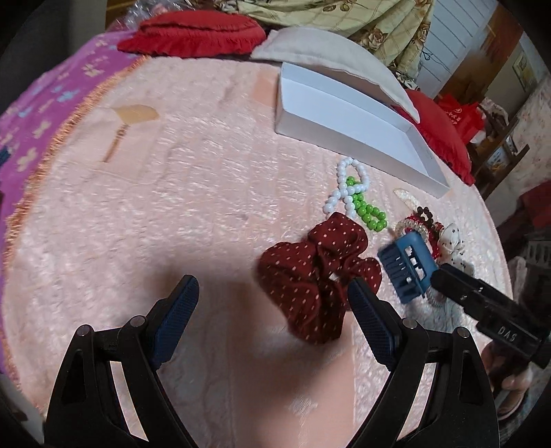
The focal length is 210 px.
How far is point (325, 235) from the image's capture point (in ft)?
0.478

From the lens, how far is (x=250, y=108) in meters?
0.246

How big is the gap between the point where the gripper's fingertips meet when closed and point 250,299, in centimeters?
2.3

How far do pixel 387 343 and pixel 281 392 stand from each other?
9.0cm

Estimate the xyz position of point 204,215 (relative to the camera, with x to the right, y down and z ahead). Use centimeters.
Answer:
(-5.2, -0.8, 15.7)

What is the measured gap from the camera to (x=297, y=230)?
177 millimetres

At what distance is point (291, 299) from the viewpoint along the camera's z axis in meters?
0.128

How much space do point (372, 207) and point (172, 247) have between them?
20.0cm

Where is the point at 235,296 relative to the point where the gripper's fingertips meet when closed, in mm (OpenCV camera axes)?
(-25, 13, 5)

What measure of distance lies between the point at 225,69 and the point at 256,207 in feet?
0.968

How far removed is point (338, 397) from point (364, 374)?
31 mm

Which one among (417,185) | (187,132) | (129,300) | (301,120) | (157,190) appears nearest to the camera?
(129,300)

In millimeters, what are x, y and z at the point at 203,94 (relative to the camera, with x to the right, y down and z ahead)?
(-94, -178, 237)

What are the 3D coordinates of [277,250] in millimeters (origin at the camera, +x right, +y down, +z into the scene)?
(3, 16, 140)

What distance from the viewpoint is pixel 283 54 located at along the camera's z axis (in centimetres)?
33.2

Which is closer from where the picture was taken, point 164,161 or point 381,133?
point 164,161

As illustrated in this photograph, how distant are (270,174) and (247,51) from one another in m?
0.328

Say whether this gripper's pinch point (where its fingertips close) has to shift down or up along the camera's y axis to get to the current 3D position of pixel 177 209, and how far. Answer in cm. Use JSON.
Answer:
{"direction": "up", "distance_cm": 4.7}

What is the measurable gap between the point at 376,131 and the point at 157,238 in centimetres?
38.8

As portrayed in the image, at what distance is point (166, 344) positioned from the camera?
6.8cm

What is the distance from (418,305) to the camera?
0.180m

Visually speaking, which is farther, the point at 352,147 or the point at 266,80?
the point at 266,80

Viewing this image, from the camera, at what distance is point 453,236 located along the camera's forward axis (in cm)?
20.8

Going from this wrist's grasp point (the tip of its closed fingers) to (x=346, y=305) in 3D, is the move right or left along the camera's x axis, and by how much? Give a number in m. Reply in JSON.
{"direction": "right", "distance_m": 0.051}

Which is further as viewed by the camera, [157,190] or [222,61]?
[222,61]

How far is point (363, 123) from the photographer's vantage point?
0.330 metres

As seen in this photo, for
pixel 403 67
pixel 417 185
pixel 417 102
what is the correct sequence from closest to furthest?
1. pixel 417 185
2. pixel 417 102
3. pixel 403 67
